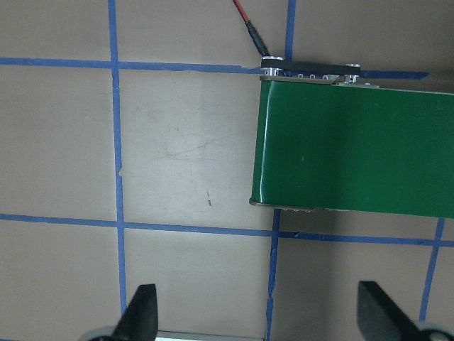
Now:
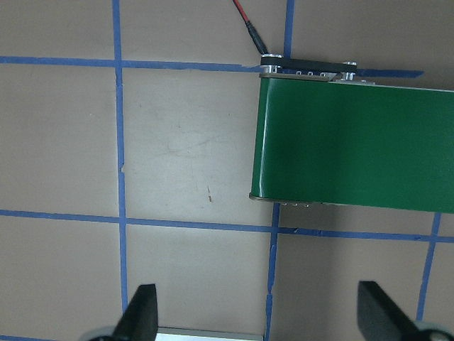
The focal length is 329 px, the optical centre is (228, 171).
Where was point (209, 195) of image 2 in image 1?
[209, 199]
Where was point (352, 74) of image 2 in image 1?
[355, 76]
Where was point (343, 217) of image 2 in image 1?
[345, 222]
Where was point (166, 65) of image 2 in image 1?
[164, 67]
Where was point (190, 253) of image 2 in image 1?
[189, 258]
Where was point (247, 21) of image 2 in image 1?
[247, 21]
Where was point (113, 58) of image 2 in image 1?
[109, 59]
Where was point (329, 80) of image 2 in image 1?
[332, 83]
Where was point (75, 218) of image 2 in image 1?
[72, 222]
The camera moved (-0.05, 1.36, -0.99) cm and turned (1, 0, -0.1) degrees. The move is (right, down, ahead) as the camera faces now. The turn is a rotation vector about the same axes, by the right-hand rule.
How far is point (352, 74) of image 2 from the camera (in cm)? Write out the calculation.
Same point in image 1: (355, 76)
Lens distortion: small
Corrected for the turn = (355, 76) rotated by (-1, 0, 0.1) degrees = (355, 82)
Disparity in y = 82 - 74 = 8 px, too small to triangulate
Estimated depth: about 41.6 cm
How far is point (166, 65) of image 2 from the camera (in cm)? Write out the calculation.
Same point in image 1: (164, 67)
Lens distortion: small
Corrected for the turn = (164, 67) rotated by (-1, 0, 0.1) degrees = (165, 73)
Disparity in y = 73 - 65 = 8 px, too small to triangulate
Estimated depth: about 46.7 cm
